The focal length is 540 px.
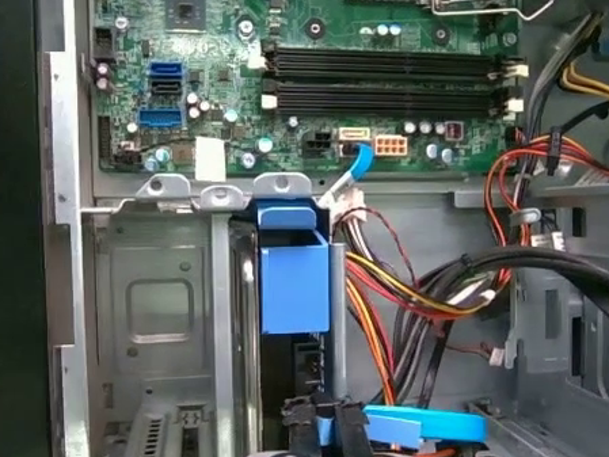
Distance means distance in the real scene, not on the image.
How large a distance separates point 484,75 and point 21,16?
0.857ft

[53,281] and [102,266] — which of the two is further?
[102,266]

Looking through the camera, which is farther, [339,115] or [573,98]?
[573,98]

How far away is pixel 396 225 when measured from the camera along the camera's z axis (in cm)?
32.6

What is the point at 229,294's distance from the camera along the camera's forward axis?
0.535ft

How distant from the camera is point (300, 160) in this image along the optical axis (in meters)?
0.303

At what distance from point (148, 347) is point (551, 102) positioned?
0.952 ft

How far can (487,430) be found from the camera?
31.3 centimetres

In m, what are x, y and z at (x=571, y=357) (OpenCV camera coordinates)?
(0.169, 0.082, 0.343)

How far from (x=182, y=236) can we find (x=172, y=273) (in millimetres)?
22

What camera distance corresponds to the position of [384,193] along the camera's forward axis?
0.323 m

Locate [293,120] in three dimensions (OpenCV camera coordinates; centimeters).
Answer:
(-0.6, -5.9, 29.3)

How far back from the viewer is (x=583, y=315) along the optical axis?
0.342m

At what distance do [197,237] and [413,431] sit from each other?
0.179 metres

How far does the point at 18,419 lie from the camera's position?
0.130m

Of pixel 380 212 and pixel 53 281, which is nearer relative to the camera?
pixel 53 281

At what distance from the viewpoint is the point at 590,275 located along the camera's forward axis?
24.4 cm
